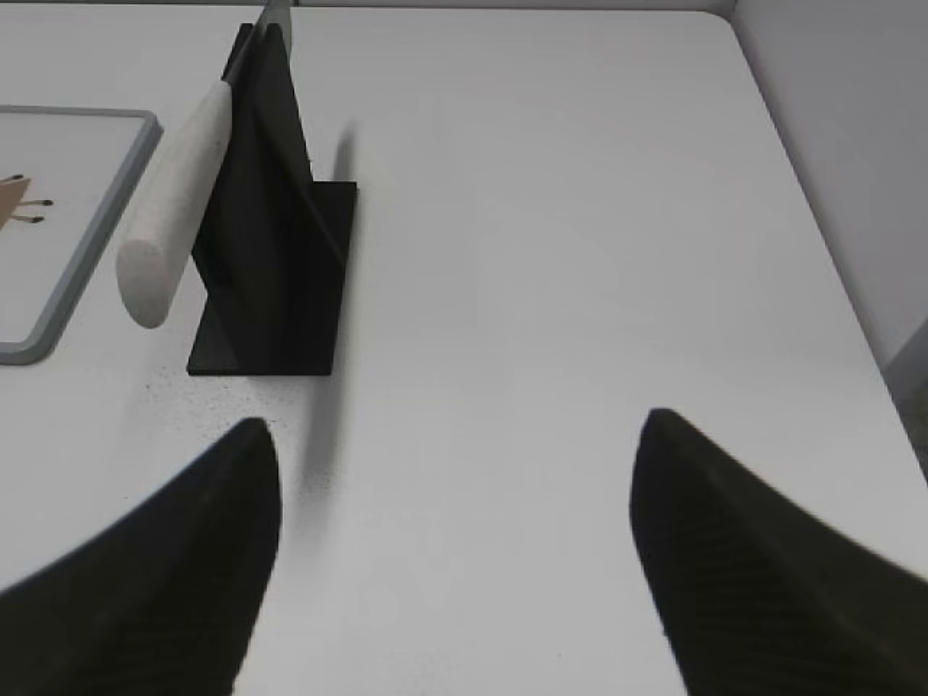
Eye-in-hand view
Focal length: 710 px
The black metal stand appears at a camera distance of 37 centimeters.
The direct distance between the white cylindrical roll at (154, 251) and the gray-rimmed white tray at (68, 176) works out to 30 centimeters.
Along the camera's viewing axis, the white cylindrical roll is 24 centimeters out.
